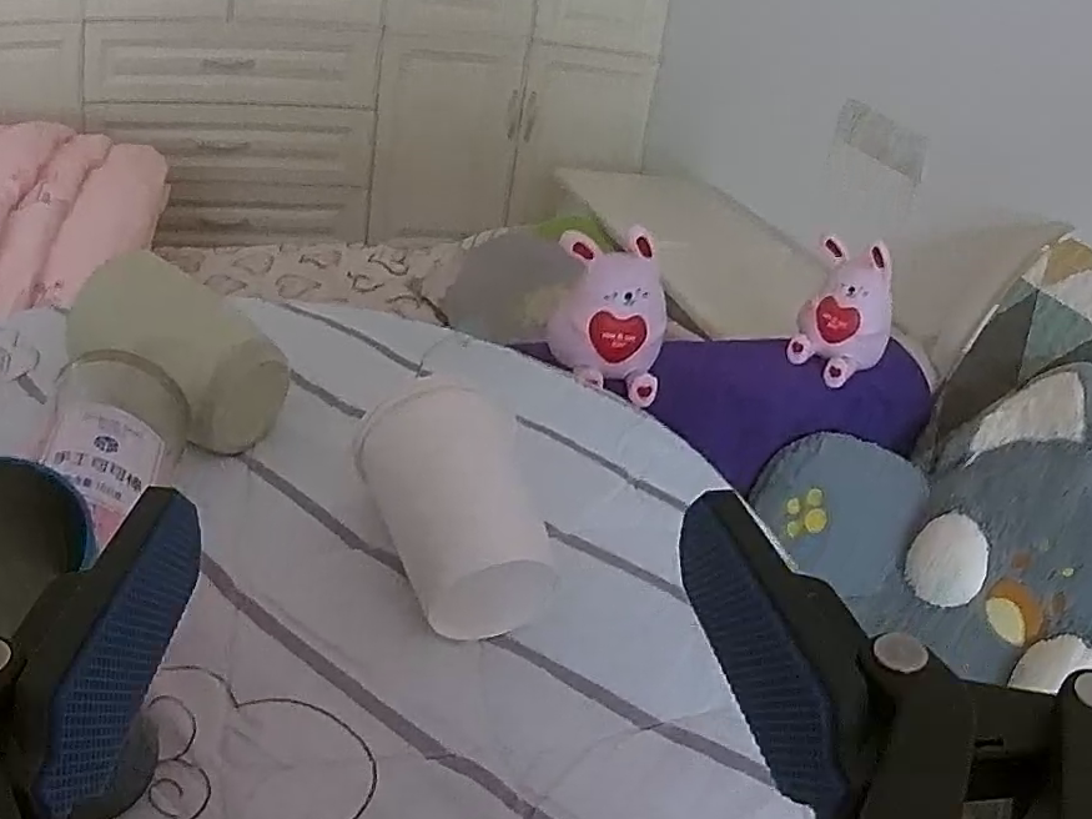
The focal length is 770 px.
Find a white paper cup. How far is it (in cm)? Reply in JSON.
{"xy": [433, 451], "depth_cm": 29.5}
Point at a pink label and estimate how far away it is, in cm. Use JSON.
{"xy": [107, 451], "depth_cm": 26.4}
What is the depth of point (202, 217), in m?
2.012
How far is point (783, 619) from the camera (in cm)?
7.7
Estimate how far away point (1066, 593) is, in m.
0.457
